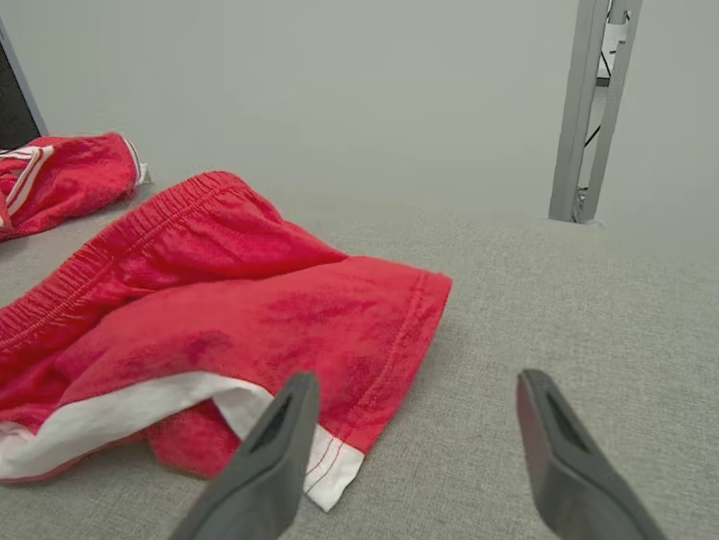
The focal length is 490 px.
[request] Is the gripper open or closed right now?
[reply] The gripper is open, with a gap between its two fingers.
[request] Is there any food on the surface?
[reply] No, there is no food in view.
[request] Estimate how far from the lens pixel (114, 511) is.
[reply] Approximately 8.3 inches.
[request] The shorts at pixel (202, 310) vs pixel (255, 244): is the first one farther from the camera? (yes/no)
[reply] No.
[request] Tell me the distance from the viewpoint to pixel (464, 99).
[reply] Approximately 27.7 inches.
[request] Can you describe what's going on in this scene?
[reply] A gripper with two grey fingers is above a grey, fabric-like surface. A red garment with white trim and a gathered waistband lies crumpled on the left, with another red and white piece of cloth farther back. Behind them are a plain pale wall and an upright metal post.
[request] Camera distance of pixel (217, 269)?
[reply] Approximately 10.5 inches.
